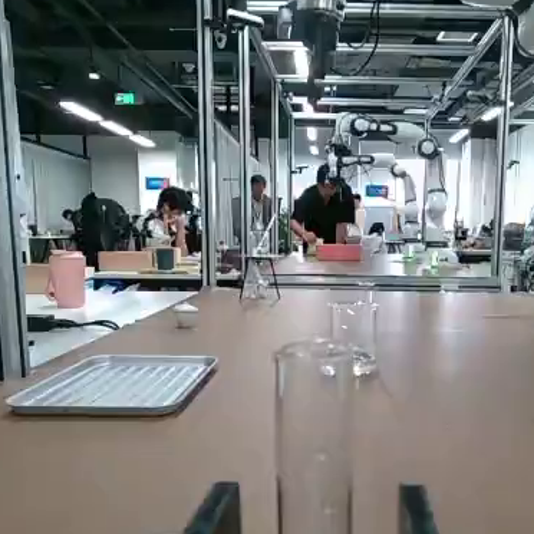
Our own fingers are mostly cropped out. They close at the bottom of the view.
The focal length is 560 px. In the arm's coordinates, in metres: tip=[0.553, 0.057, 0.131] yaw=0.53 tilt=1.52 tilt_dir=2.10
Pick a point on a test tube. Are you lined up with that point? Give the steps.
Test tube: at (315, 408)
Spot straight below the gripper: below the image
Offset right in the image ≈ 0.000 m
Offset up in the image ≈ -0.018 m, after correcting for the viewing angle (in raw pixels, the point is above the landing spot)
Image right, in the arm's axes = (cos(yaw), sin(yaw)) = (cos(0.53), sin(0.53)) = (0.863, 0.506)
Image up, in the arm's axes = (-sin(yaw), cos(yaw)) = (-0.506, 0.863)
Move = offset right * image right + offset up * image up = 0.000 * (0.863, 0.506) + (-0.018) * (-0.506, 0.863) = (0.009, -0.016) m
Goal = tip + move = (0.553, 0.057) + (0.009, -0.016) = (0.562, 0.041) m
Distance to move = sqrt(0.009^2 + (-0.016)^2) = 0.018 m
Lined up (within 0.02 m)? 0.018 < 0.02, so yes
